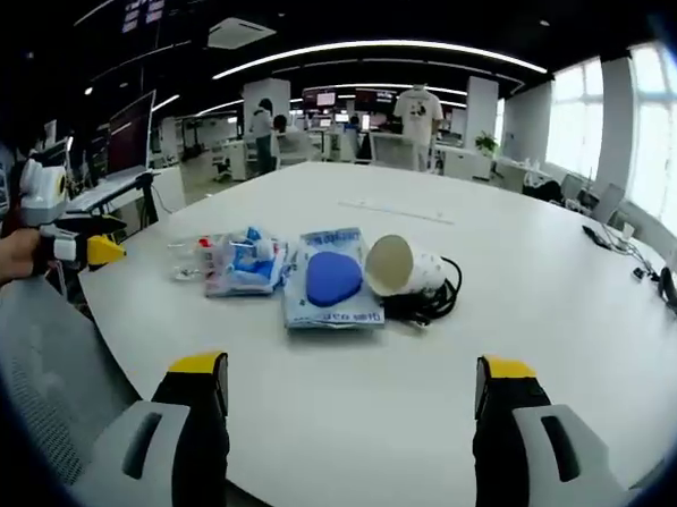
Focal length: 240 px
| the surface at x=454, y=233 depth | 0.47 m. |
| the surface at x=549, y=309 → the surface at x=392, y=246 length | 0.28 m. |
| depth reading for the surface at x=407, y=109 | 2.24 m. |
